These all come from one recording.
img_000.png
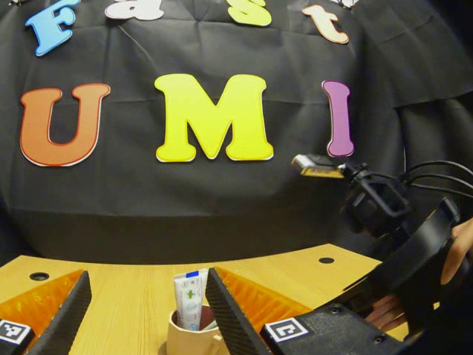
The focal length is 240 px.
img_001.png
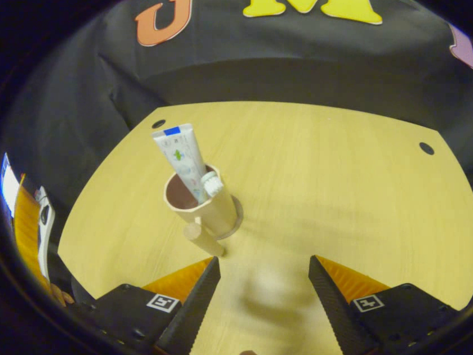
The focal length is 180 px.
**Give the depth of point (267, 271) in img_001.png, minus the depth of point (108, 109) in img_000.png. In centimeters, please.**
-33.4

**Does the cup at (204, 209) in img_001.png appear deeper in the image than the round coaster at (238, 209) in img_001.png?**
no

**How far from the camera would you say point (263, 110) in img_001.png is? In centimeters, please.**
50.8

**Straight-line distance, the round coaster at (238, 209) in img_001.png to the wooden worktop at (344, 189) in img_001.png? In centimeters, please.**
19.8

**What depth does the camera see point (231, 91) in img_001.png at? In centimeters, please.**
52.6

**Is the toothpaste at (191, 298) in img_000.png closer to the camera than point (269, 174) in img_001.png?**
yes

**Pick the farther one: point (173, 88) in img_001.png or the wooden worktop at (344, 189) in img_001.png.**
point (173, 88) in img_001.png

